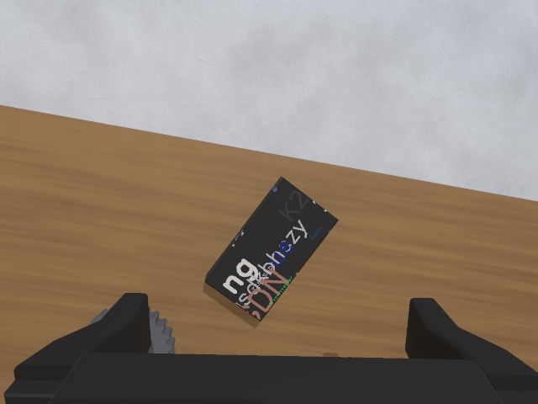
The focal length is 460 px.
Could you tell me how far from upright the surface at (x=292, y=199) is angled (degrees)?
90 degrees
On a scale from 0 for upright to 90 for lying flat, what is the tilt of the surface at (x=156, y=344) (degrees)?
90 degrees
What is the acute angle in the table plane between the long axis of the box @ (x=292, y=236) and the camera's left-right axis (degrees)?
53 degrees
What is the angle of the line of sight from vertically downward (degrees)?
7 degrees
